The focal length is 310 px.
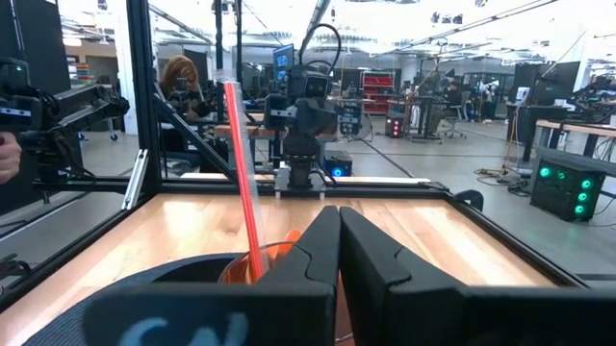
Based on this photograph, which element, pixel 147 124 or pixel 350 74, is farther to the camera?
pixel 350 74

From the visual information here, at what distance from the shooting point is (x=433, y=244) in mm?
557

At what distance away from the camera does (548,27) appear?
4796 mm

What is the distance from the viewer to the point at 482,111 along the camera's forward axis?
17.435ft

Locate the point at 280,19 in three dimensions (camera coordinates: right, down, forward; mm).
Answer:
(-373, -2130, 4274)

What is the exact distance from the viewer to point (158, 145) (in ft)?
2.377

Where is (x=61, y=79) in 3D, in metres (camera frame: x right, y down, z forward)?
(-2.251, -0.873, 2.828)

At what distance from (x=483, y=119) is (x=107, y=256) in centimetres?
602.9

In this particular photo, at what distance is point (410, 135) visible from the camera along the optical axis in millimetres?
5479

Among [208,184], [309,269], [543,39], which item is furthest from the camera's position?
[543,39]

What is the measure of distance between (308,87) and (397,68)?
5089 mm

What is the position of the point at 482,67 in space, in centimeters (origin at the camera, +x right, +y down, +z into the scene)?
(295.7, -181.2, 524.7)

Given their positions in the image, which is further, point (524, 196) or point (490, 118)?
point (490, 118)

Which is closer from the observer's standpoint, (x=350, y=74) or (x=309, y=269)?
(x=309, y=269)

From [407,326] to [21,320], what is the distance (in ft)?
1.477

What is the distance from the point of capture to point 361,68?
16.580 ft

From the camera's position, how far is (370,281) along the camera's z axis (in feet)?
0.222

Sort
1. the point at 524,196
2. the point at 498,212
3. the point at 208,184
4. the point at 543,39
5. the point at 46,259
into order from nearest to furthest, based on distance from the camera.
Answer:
the point at 46,259 → the point at 208,184 → the point at 498,212 → the point at 524,196 → the point at 543,39

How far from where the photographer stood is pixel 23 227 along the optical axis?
7.388 feet

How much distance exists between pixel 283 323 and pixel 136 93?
772mm

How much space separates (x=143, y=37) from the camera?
0.654 m

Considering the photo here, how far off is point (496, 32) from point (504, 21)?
18.0cm

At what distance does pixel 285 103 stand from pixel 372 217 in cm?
29.3
